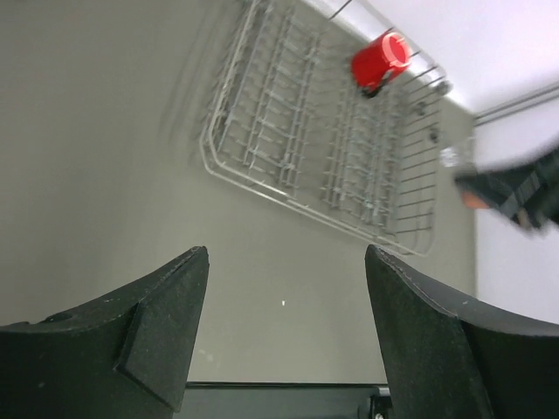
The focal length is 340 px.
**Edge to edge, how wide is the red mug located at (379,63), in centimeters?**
8.2 centimeters

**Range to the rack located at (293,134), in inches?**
23.8 inches

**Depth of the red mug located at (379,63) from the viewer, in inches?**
25.7 inches

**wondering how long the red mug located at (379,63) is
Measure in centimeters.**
11.8 centimeters

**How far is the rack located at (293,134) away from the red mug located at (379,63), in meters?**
0.228 meters

